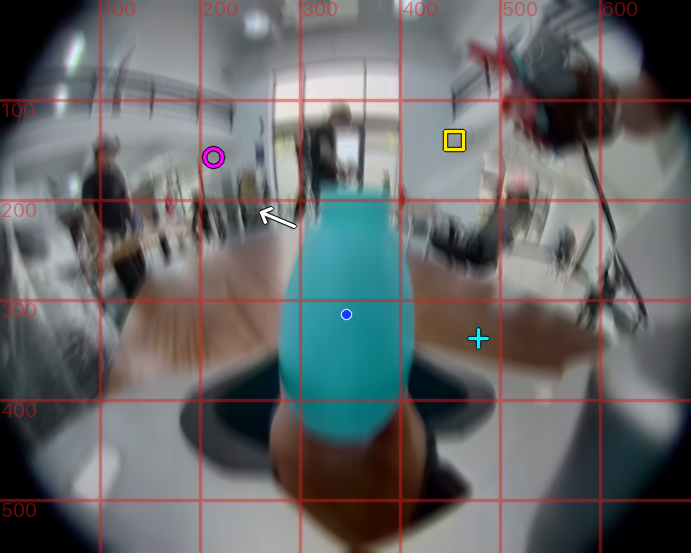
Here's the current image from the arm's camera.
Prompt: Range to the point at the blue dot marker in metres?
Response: Approx. 0.05 meters

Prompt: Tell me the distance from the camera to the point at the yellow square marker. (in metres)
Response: Approx. 2.85 meters

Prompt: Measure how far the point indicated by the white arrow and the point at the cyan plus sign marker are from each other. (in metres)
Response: Approx. 5.04 meters

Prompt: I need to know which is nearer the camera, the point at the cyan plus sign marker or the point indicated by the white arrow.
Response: The point at the cyan plus sign marker

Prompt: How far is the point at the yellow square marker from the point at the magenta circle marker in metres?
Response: Approx. 6.73 meters

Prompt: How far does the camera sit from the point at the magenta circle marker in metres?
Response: Approx. 3.58 meters

